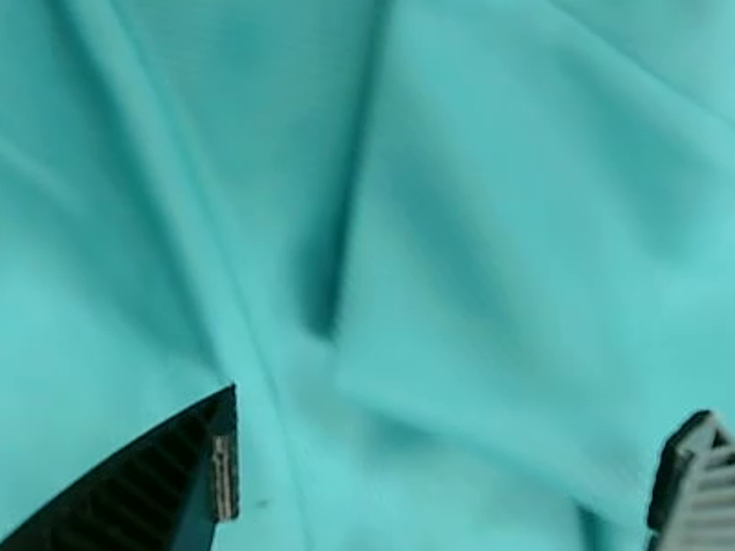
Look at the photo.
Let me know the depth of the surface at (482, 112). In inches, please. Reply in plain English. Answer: Around 5 inches.
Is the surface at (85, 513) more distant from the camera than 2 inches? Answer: yes
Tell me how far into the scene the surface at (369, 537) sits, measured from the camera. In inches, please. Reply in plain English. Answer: 6 inches or so.
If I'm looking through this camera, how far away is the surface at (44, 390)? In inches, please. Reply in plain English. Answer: Approximately 5 inches.
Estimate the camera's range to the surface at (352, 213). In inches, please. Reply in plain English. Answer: 5 inches.
